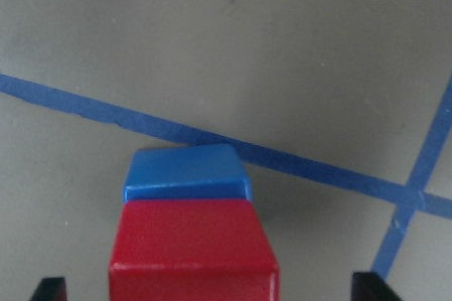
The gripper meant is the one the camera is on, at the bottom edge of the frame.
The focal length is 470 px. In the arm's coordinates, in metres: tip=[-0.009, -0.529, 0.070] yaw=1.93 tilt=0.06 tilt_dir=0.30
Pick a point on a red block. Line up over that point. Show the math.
Red block: pixel (194, 277)
Spot straight below the gripper: (206, 288)
Error right in the picture: about -0.006 m
Error up in the picture: about 0.016 m
Picture right, in the arm's axes = (cos(yaw), sin(yaw)) = (cos(1.93), sin(1.93)) = (-0.352, 0.936)
Picture up, in the arm's axes = (-sin(yaw), cos(yaw)) = (-0.936, -0.352)
Move = error right * picture right + error up * picture up = -0.006 * (-0.352, 0.936) + 0.016 * (-0.936, -0.352) = (-0.013, -0.011) m
New position = tip + move = (-0.009, -0.529) + (-0.013, -0.011) = (-0.022, -0.540) m
Distance to move = sqrt((-0.013)^2 + (-0.011)^2) = 0.017 m
Lined up already (within 0.02 m)? 0.017 < 0.02, so yes
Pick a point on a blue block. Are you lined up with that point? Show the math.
Blue block: pixel (186, 175)
Spot straight below the gripper: (206, 288)
Error right in the picture: about -0.005 m
Error up in the picture: about 0.031 m
Picture right, in the arm's axes = (cos(yaw), sin(yaw)) = (cos(1.93), sin(1.93)) = (-0.352, 0.936)
Picture up, in the arm's axes = (-sin(yaw), cos(yaw)) = (-0.936, -0.352)
Move = error right * picture right + error up * picture up = -0.005 * (-0.352, 0.936) + 0.031 * (-0.936, -0.352) = (-0.027, -0.016) m
New position = tip + move = (-0.009, -0.529) + (-0.027, -0.016) = (-0.036, -0.545) m
Distance to move = sqrt((-0.027)^2 + (-0.016)^2) = 0.031 m
Lined up (within 0.02 m)? 0.031 >= 0.02, so no
